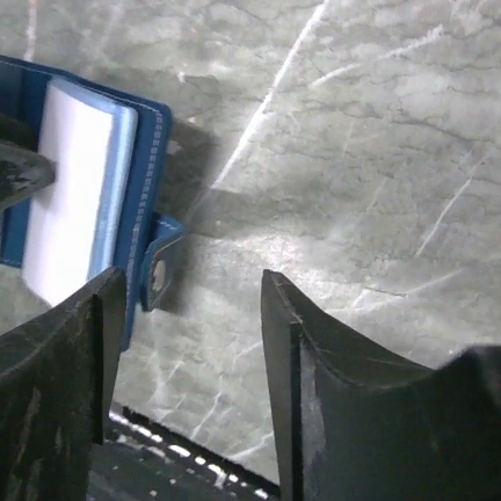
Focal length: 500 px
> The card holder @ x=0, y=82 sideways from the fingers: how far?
left: 9.9 centimetres
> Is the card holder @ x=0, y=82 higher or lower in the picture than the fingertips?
higher
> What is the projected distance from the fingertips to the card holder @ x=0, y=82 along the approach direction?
12.6 centimetres
